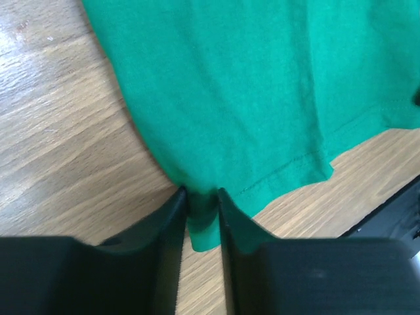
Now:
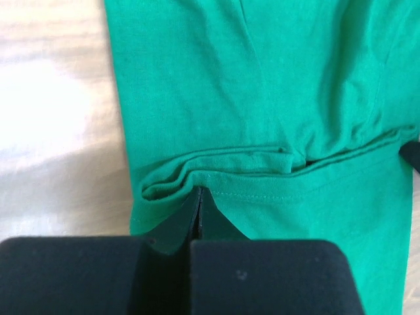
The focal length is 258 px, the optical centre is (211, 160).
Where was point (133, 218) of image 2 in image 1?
moved
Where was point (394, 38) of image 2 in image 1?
out of view
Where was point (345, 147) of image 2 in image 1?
out of view
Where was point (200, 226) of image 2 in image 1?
on the gripper
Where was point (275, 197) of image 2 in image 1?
out of view
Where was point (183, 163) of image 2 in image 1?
moved
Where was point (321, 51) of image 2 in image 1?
out of view
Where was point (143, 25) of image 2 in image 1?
out of view
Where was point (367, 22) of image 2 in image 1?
out of view
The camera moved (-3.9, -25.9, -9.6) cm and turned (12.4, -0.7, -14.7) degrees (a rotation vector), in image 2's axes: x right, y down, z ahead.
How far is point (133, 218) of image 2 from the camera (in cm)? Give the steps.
Match in image 1: it moved, so can't triangulate
Depth ≈ 13.8 cm
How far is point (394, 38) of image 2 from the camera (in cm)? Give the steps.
Match in image 1: out of view, so can't triangulate
Depth ≈ 17.3 cm
